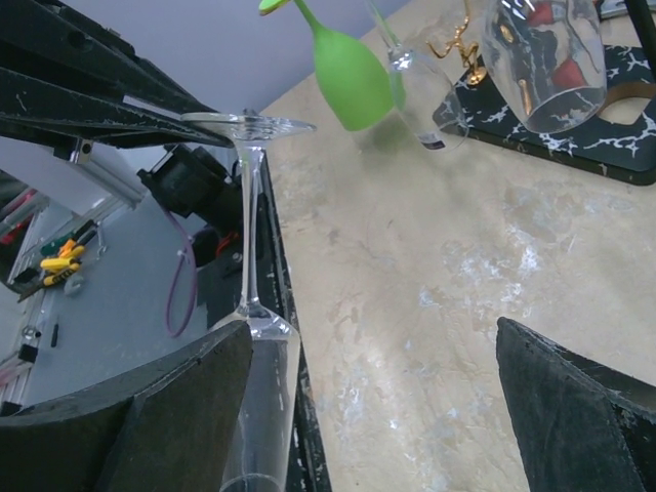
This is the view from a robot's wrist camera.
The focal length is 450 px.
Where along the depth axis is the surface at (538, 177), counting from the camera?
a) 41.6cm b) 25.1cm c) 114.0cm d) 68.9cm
a)
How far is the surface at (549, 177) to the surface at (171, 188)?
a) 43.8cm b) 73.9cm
a)
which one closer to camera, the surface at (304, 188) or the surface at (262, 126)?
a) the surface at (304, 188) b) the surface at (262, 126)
b)
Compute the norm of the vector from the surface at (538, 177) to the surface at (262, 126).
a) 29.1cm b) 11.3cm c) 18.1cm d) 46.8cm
a)
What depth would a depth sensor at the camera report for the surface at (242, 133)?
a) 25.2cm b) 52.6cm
a)
